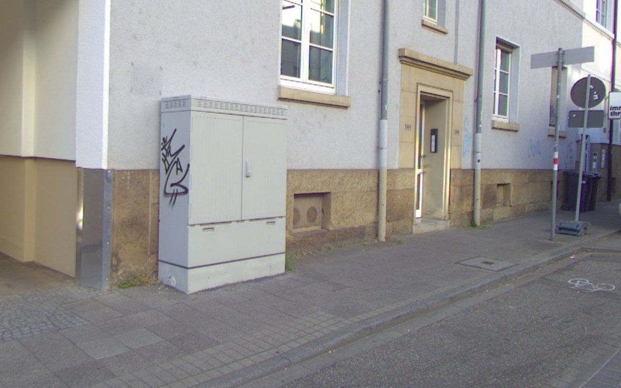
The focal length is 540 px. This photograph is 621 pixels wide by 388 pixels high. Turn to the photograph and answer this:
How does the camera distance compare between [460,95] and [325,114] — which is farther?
[460,95]

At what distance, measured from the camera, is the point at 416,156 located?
11.2 meters

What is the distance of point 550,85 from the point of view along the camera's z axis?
14587 mm

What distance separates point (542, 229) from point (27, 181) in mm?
9159

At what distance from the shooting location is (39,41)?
569cm

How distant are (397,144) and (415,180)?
2610mm

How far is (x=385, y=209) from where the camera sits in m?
8.52

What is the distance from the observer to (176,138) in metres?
5.12

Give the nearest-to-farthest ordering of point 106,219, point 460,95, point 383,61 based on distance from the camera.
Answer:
point 106,219 → point 383,61 → point 460,95

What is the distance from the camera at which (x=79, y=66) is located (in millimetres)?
4966

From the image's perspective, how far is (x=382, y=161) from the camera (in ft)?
28.0

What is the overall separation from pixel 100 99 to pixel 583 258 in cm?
722

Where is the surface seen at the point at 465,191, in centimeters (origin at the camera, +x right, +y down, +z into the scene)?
(299, -6, 1102)

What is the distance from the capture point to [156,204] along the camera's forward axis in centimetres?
530

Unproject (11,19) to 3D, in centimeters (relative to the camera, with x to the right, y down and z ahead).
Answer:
(-355, -200, 588)

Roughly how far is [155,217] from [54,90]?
1.78 meters

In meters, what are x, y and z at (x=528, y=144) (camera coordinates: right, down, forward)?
(5.17, -1.17, 13.67)

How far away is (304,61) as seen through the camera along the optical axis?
7.32 metres

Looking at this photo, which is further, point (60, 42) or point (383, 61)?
point (383, 61)

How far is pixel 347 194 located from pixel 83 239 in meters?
4.01

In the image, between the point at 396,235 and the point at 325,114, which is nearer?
the point at 325,114

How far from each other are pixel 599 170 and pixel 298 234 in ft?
39.5

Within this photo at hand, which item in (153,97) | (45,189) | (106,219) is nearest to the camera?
(106,219)
